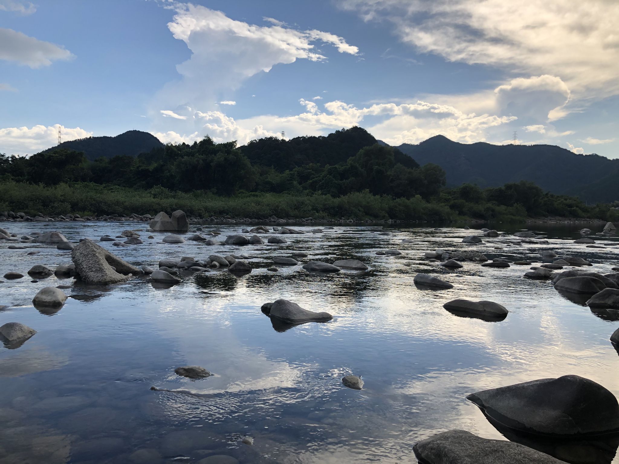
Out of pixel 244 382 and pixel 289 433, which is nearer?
pixel 289 433

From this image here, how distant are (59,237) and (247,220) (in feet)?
94.4

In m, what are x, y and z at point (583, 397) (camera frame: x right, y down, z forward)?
(2.06, 1.24, 3.28)

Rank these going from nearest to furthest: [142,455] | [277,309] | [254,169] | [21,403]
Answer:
1. [142,455]
2. [21,403]
3. [277,309]
4. [254,169]

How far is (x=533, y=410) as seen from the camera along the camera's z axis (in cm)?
331

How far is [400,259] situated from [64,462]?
41.5 feet

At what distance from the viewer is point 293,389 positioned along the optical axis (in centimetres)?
376

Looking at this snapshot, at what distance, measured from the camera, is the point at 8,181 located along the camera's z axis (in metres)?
40.4

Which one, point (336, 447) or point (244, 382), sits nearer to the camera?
point (336, 447)

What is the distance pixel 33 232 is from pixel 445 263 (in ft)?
63.0

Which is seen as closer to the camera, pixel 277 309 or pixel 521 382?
pixel 521 382

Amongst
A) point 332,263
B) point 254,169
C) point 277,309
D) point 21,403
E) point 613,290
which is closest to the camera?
point 21,403

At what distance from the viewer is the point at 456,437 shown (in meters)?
2.81

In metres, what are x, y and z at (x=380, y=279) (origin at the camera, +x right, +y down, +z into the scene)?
(1.65, 1.10, 10.20)

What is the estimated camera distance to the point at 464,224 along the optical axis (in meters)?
54.3

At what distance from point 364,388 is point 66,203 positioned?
38.4 m

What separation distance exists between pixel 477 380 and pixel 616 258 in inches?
584

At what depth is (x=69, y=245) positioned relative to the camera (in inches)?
589

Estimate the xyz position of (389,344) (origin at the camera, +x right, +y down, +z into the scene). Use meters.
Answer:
(0.94, 1.32, 5.14)

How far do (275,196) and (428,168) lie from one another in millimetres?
31904

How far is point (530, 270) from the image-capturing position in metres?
11.8

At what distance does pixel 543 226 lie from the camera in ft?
182

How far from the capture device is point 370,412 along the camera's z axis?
3365mm
